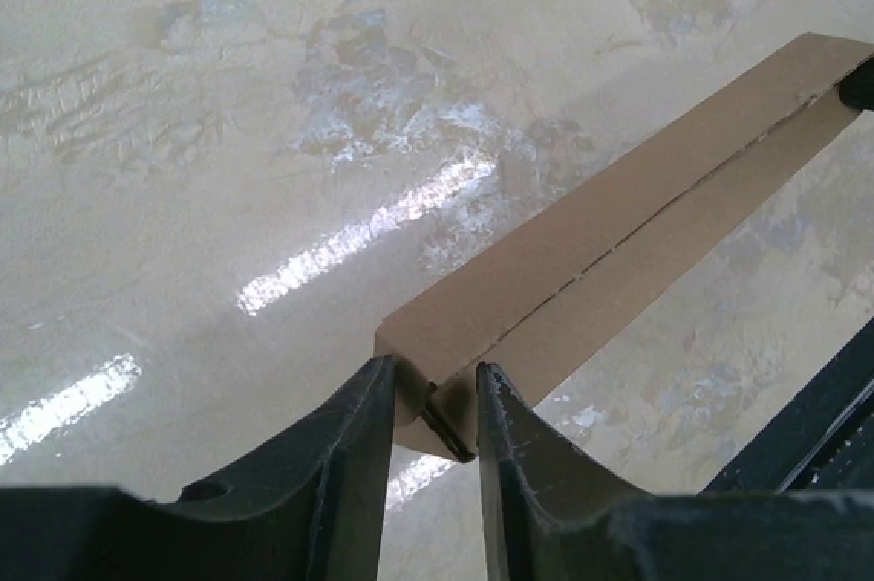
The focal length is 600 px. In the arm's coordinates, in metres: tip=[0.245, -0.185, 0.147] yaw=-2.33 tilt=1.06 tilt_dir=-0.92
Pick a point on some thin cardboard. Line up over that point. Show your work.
Thin cardboard: pixel (538, 303)
Spot straight below the gripper: (434, 372)
Offset right in the image ≈ 0.028 m
Offset up in the image ≈ 0.018 m
Image right, in the arm's axes = (cos(yaw), sin(yaw)) = (cos(-2.33), sin(-2.33)) = (-0.688, -0.725)
Image up, in the arm's axes = (-sin(yaw), cos(yaw)) = (0.725, -0.688)
Move = offset right · image right + offset up · image up = 0.028 · (-0.688, -0.725) + 0.018 · (0.725, -0.688) = (-0.006, -0.033) m
New position = tip + move = (0.245, -0.185) + (-0.006, -0.033) = (0.239, -0.218) m
Length of the move = √((-0.006)² + (-0.033)²) = 0.034 m
Lined up to begin with (within 0.02 m)? 0.034 ≥ 0.02, so no
